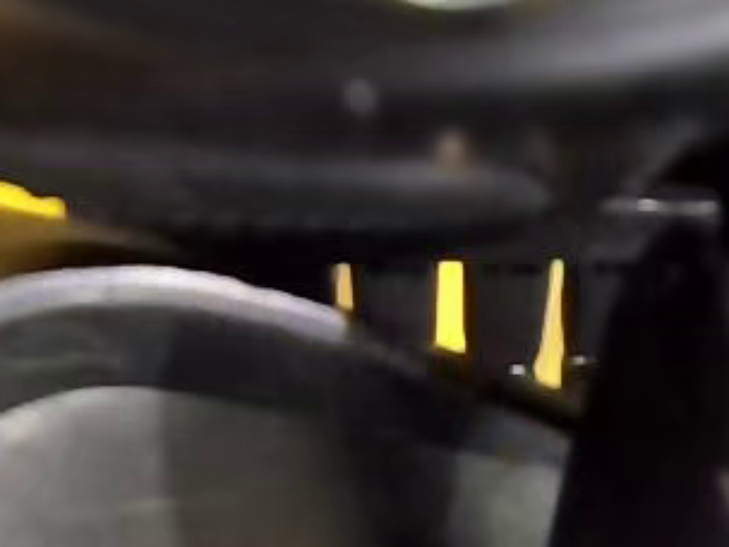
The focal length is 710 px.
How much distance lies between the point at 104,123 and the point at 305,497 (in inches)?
2.33

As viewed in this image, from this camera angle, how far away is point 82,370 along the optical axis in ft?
0.31

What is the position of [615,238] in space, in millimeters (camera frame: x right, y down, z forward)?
(23, -3, 66)

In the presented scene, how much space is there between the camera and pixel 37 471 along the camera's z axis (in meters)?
0.10

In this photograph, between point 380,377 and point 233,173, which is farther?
point 380,377

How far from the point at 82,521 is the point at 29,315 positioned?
3.0 cm

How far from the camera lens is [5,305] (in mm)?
85

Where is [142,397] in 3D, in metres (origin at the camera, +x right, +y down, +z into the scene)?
(-0.029, 0.016, 0.097)

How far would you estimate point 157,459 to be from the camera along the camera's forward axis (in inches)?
3.86

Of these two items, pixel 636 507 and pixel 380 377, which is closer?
pixel 636 507

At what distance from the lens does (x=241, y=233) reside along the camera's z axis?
0.261 feet

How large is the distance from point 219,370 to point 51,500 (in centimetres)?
2.9

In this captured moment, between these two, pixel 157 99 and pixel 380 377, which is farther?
pixel 380 377

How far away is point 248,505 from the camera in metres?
0.10

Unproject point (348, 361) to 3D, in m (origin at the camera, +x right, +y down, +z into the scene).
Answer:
(-0.002, 0.011, 0.089)

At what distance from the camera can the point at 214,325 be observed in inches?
3.47

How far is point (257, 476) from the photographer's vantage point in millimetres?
98

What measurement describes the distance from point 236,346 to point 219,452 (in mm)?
18

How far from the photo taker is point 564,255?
0.246ft

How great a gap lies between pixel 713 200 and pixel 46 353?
0.08 m
